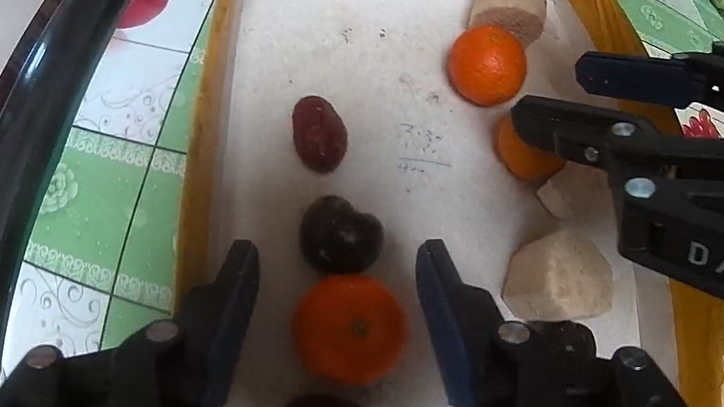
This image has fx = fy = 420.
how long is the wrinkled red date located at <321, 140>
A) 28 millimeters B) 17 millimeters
A
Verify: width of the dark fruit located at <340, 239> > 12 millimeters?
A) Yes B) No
A
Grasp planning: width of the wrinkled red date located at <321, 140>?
19 millimeters
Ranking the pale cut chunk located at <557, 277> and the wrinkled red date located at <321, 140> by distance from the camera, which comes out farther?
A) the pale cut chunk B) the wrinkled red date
B
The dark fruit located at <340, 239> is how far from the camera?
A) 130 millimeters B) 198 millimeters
A
